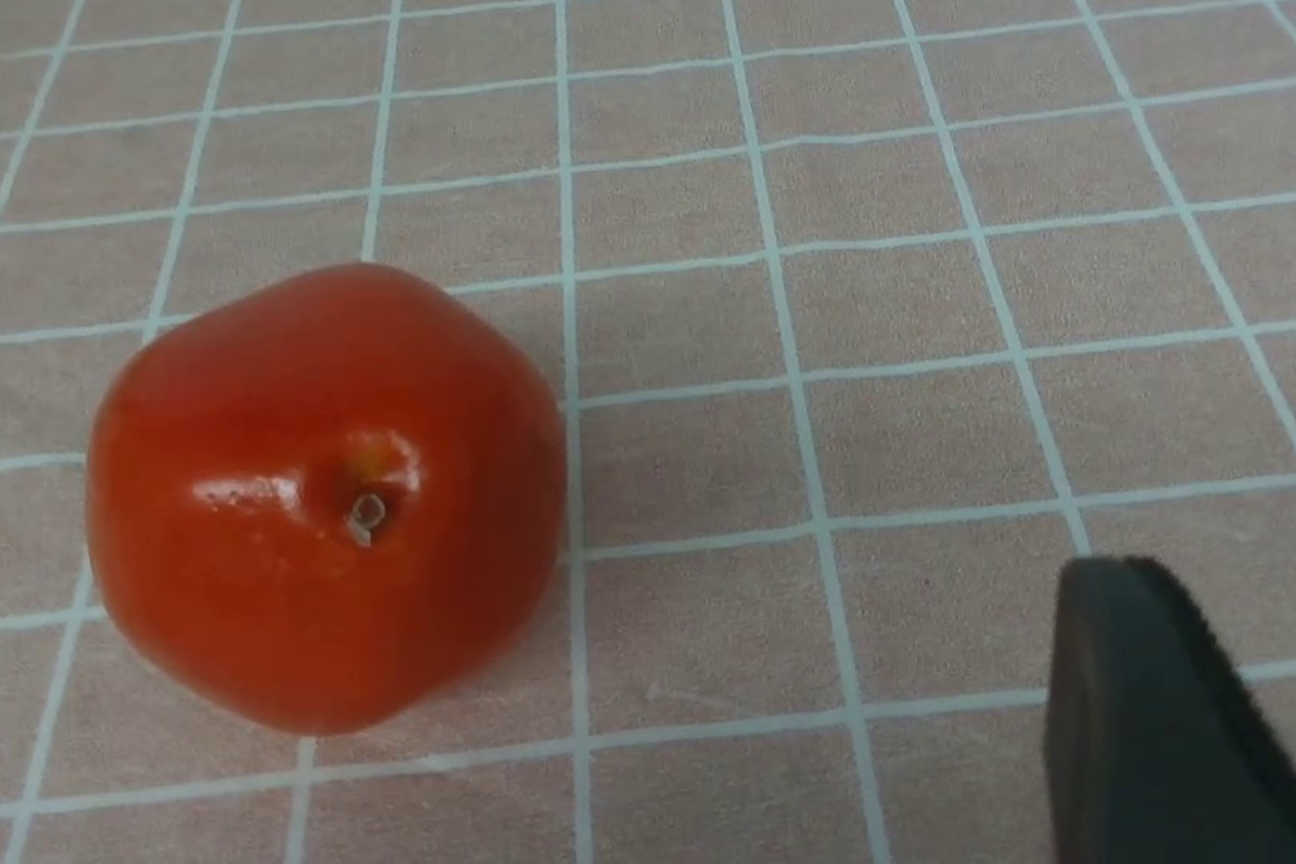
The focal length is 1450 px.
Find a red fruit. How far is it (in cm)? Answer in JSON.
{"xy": [325, 498], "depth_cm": 20.9}
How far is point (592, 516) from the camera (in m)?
0.287
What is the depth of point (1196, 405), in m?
0.294
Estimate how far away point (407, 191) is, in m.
0.362
